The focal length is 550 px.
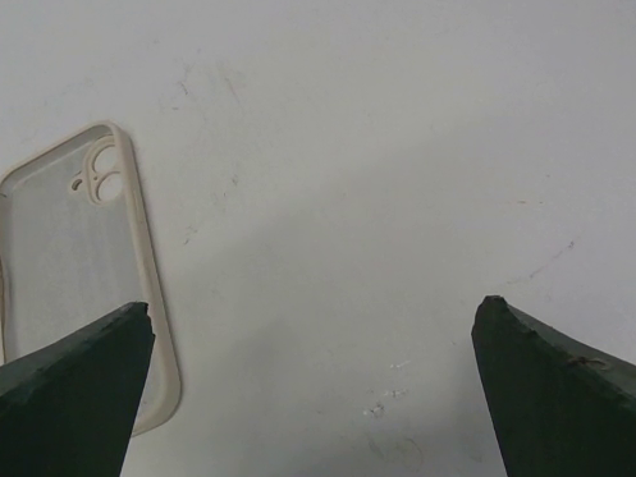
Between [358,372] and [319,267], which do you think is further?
[319,267]

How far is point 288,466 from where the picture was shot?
192 mm

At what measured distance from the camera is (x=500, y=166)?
0.213m

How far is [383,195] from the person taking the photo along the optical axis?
224 mm

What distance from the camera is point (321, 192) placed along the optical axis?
23.3cm

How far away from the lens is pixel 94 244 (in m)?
0.256

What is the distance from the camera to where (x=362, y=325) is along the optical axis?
204 millimetres

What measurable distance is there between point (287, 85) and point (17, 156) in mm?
156

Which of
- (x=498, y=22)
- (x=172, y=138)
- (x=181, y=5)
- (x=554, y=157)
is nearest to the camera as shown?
(x=554, y=157)

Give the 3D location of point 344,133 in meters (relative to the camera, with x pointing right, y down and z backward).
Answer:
(0.012, -0.046, -0.241)

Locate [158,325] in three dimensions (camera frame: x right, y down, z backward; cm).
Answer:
(-6.5, 3.6, -22.6)

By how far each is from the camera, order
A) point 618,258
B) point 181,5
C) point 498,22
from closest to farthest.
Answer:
point 618,258, point 498,22, point 181,5

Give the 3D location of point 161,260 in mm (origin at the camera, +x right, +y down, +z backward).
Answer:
(-69, 10, -243)

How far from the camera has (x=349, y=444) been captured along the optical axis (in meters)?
0.189

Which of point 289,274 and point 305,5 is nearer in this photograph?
point 289,274

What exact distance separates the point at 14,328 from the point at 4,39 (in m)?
0.202

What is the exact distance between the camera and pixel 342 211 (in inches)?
8.90

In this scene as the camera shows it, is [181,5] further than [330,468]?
Yes

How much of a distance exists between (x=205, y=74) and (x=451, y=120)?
5.09 inches

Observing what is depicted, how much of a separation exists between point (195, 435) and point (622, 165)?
0.186 m

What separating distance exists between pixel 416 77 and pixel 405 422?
145 mm

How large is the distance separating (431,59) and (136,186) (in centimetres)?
14.8

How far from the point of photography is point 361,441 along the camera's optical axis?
0.616 feet
